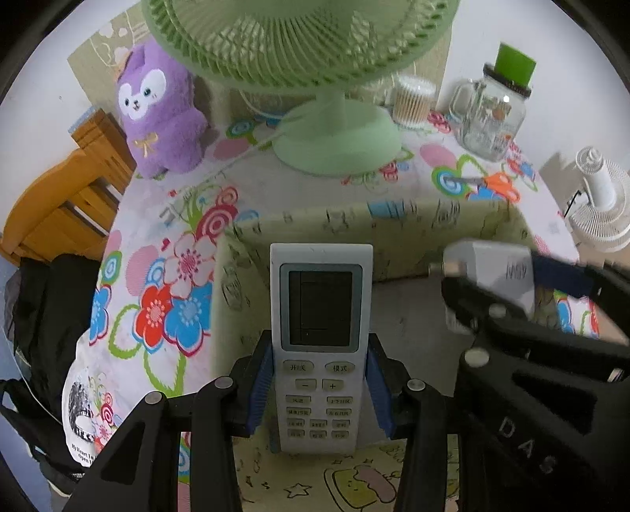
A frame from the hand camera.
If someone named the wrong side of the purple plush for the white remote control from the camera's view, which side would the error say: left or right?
Left.
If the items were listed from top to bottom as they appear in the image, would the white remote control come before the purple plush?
No.
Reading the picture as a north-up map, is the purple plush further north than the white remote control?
Yes.
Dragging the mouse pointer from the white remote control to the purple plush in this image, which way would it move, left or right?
Left.
